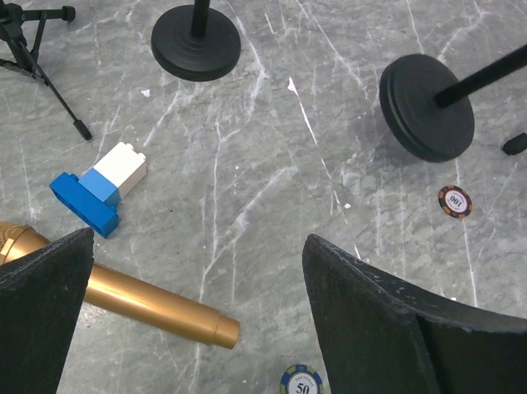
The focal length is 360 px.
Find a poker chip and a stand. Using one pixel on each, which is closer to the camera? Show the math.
Poker chip: pixel (454, 199), depth ~ 41.1 cm
Stand: pixel (1, 19), depth ~ 31.8 cm
Comparison: 31.8 < 41.1
Closer to the camera: stand
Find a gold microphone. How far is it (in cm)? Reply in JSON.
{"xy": [6, 240], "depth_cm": 28.7}
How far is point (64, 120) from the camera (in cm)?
38.5
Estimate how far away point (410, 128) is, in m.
0.328
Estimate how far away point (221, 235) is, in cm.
36.2
